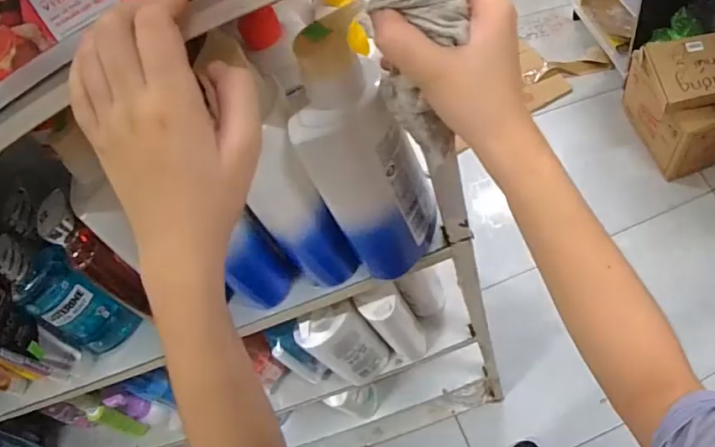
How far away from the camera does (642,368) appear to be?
260mm

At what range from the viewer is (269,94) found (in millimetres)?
318

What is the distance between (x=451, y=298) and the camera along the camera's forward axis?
71.8cm

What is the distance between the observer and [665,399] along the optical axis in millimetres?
261

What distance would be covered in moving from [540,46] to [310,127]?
1.645 metres

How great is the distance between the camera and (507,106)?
0.784 feet

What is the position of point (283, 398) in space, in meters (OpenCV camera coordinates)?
(-0.119, 0.251, 0.724)

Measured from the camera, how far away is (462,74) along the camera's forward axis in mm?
227

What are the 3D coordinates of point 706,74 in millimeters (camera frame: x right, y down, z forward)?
(926, -414, 1117)

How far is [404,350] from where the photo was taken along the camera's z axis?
26.96 inches

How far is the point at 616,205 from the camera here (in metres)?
1.297

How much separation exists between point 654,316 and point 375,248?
21.7 cm

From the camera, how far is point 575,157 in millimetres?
1414

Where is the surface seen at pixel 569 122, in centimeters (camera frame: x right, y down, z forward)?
(65.0, -31.7, 147.8)

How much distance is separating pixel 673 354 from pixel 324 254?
0.887 ft

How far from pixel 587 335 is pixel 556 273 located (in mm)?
45
